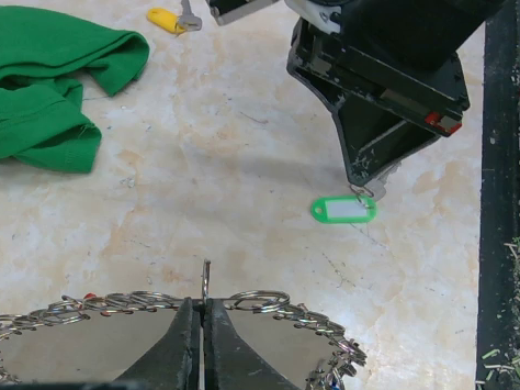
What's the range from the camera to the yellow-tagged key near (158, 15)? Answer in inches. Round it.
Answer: 17
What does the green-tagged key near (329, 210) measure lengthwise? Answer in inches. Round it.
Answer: 2
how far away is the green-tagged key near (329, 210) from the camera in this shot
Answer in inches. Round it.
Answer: 13
